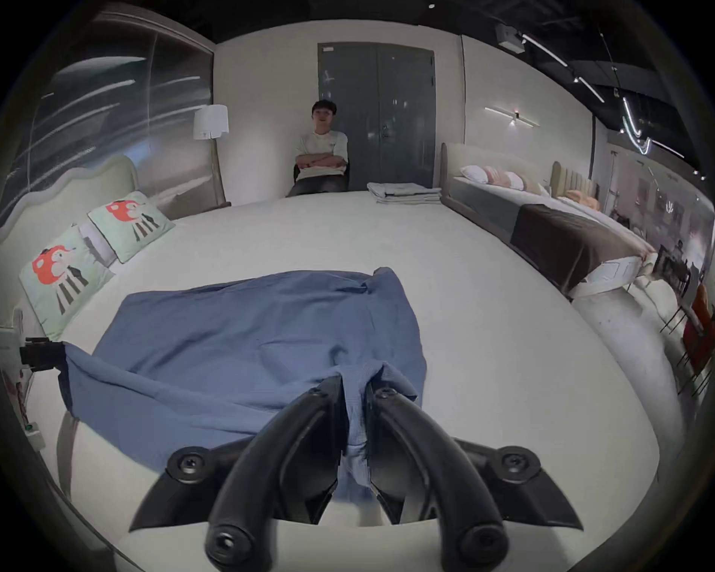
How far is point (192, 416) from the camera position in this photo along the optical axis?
0.14 m

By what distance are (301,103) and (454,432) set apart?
9.506 ft

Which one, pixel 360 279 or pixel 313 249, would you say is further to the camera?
pixel 313 249

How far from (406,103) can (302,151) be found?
162.4cm

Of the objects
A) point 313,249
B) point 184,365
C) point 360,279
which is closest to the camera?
point 184,365

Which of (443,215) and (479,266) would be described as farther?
(443,215)

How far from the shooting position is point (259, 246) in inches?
20.64

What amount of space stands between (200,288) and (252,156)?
98.62 inches

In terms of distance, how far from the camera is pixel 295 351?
211 mm

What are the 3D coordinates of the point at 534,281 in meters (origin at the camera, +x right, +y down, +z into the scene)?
(0.385, -0.009, 0.362)

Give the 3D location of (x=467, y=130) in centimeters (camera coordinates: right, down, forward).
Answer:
(146.2, -207.5, 209.5)

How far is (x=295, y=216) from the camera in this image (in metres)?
0.74

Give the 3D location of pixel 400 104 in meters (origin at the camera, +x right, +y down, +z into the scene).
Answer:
(0.519, -2.203, 1.947)

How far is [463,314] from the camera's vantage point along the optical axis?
293mm

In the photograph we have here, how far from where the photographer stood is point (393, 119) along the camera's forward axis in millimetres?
2059

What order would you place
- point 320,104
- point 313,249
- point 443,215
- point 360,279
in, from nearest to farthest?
point 360,279, point 313,249, point 443,215, point 320,104

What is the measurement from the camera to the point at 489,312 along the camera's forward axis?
0.962 ft

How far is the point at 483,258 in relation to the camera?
443 millimetres

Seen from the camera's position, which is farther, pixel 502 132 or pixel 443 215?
pixel 502 132

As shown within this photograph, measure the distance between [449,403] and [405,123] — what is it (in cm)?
289.4

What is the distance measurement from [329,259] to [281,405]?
1.063ft

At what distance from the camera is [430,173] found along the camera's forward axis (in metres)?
2.49

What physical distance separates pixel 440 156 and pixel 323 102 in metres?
1.75
